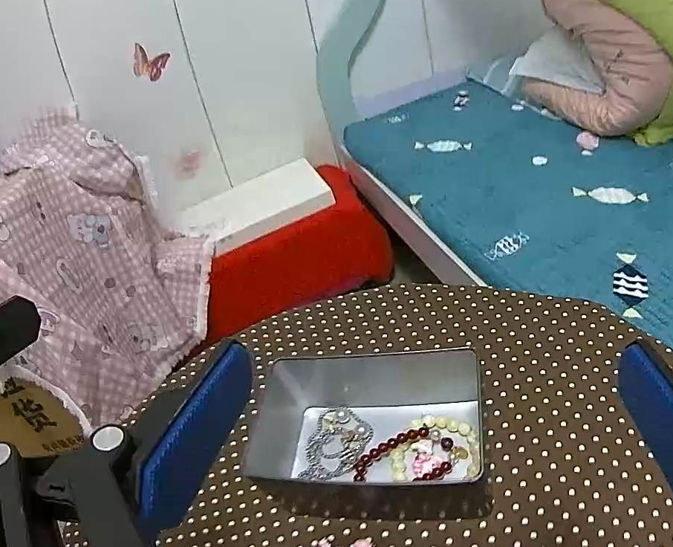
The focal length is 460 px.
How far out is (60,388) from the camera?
0.781 metres

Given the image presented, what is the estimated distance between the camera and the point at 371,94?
1485mm

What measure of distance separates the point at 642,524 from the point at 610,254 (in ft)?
2.187

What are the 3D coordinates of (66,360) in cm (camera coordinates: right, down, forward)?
(-51.4, 17.4, 74.5)

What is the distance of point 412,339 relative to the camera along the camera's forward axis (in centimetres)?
39.4

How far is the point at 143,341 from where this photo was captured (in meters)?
1.113

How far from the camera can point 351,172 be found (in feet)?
4.899

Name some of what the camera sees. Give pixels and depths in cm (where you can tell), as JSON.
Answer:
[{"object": "cream bead bracelet", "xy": [457, 434]}, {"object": "round brown polka-dot table", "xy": [547, 475], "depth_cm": 26.2}, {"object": "metal tin", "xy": [361, 378], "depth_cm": 32.2}, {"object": "silver chain", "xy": [335, 438]}, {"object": "dark red bead bracelet", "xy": [382, 450]}]

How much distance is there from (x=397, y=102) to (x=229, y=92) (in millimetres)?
585

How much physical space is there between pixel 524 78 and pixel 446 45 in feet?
1.166

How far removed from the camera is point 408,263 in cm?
155.0

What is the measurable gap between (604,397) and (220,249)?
113.7cm

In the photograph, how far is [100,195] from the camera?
3.453ft

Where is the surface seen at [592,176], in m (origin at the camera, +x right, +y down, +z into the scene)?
(0.600, -0.222, 0.945)

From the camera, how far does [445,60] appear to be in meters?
1.492

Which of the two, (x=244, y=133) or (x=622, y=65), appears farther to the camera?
(x=244, y=133)

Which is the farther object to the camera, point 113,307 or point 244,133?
point 244,133

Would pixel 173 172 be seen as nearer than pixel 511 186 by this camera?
No
